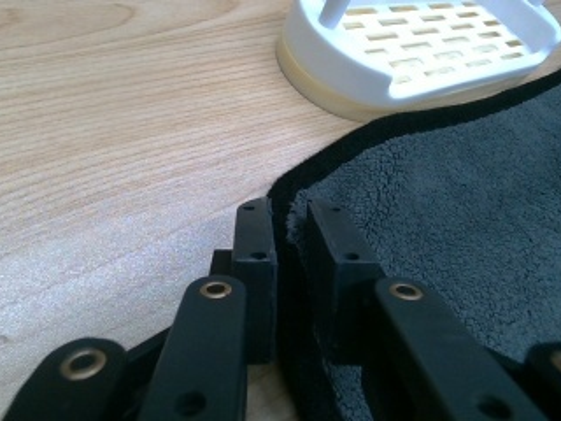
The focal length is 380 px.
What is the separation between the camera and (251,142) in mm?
136

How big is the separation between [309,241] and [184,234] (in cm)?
3.8

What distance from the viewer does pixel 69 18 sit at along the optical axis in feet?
0.455

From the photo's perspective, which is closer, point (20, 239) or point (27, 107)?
point (20, 239)

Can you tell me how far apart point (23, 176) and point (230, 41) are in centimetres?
10.1

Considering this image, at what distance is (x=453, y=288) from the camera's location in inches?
4.20

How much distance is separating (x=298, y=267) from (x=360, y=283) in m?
0.023

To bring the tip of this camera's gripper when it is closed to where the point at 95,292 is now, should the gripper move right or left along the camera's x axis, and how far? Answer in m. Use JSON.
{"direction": "left", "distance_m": 0.048}

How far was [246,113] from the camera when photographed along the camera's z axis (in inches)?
5.64

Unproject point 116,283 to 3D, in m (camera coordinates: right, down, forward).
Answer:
(-0.043, 0.019, 0.096)

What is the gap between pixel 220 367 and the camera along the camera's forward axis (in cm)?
5.2

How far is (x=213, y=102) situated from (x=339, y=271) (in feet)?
0.300

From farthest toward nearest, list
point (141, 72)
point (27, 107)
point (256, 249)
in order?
point (141, 72) → point (27, 107) → point (256, 249)

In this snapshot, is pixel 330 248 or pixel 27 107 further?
pixel 27 107

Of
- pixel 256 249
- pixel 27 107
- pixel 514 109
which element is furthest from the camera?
pixel 514 109

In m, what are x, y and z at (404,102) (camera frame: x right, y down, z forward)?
(0.049, -0.043, 0.156)

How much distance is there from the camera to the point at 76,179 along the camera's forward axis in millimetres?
107

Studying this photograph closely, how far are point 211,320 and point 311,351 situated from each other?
1.33 inches

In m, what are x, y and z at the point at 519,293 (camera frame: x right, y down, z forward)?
(0.070, 0.024, 0.116)

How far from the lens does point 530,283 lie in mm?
122

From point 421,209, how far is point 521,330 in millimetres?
43

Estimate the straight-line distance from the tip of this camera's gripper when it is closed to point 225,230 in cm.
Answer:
1.8

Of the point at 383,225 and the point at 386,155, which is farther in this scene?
the point at 386,155

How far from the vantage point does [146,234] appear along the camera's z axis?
0.106 metres

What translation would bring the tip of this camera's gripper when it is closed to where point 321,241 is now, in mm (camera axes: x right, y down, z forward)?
(8, -1, -29)

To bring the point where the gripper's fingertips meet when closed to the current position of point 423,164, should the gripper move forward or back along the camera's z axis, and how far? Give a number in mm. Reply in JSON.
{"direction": "forward", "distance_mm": 32}

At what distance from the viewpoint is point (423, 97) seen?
164 mm
